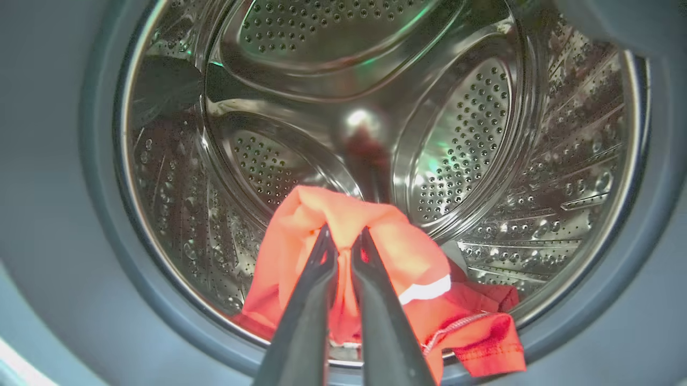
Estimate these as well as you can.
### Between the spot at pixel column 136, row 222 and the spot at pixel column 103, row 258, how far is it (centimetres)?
About 3.0 cm

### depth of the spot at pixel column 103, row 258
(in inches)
About 5.4 in

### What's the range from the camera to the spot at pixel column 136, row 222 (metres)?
About 0.162 m

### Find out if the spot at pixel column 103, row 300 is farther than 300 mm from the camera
No

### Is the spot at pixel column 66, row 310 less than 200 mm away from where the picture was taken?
Yes

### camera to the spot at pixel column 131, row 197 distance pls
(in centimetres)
About 15.5 cm

